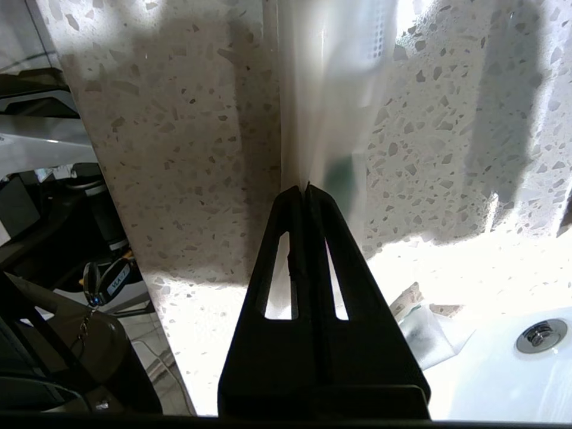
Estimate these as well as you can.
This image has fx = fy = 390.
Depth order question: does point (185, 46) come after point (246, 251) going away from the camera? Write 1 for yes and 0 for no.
0
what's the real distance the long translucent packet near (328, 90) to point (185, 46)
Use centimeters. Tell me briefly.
Close to 4.3 centimeters.
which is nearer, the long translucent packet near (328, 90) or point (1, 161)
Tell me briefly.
I'd say the long translucent packet near (328, 90).
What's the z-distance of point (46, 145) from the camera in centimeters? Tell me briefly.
71.0 centimeters.
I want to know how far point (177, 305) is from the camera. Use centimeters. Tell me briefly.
Looks like 15.8 centimeters.
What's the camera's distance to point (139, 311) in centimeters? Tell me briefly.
106.8 centimeters or so.
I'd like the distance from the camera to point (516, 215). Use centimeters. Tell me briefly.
It's about 15.3 centimeters away.
